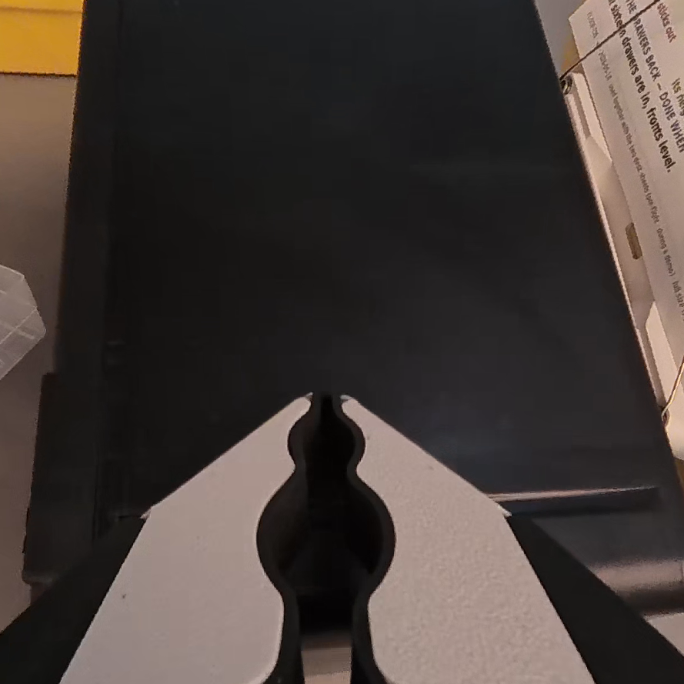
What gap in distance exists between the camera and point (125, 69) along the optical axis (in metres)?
0.211

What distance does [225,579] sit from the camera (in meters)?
0.080

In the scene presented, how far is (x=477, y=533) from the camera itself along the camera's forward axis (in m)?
0.089

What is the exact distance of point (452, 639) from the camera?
2.77 inches

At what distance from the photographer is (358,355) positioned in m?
0.166

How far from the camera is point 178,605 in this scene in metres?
0.075

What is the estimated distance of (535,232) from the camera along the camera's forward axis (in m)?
0.197

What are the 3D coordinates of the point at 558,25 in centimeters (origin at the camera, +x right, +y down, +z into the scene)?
(19.6, -27.3, 62.7)

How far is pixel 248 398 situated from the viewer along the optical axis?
0.156 m

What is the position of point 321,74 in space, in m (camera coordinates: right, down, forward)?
(-0.007, -0.083, 0.221)

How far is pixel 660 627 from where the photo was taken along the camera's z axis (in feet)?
1.124
